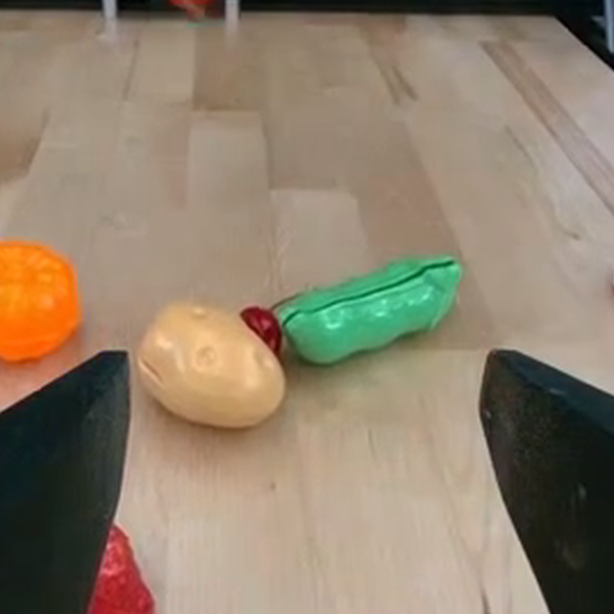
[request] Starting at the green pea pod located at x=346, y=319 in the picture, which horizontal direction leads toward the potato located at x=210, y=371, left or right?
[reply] left
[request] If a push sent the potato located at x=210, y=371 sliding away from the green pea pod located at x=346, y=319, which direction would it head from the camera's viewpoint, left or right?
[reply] left
